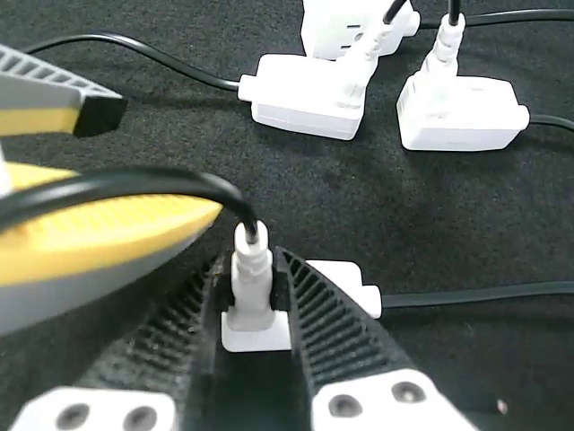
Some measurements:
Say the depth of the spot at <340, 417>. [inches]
Approx. 2.9 in
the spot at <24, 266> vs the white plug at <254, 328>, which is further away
The white plug at <254, 328>
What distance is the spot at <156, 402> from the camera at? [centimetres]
Approx. 7.3 cm
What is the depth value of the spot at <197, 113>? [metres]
Approx. 0.190 m
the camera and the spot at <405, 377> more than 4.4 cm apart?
Yes
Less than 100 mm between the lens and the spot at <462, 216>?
No
